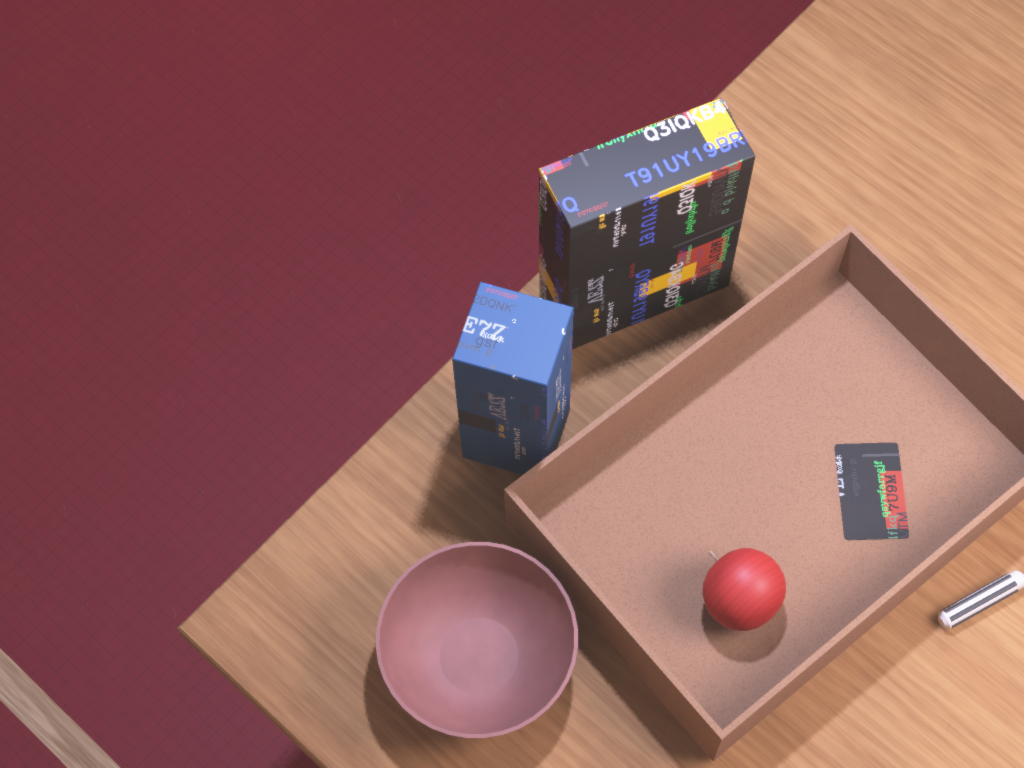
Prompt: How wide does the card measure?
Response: 5cm

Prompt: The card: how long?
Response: 8cm

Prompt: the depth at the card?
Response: 151cm

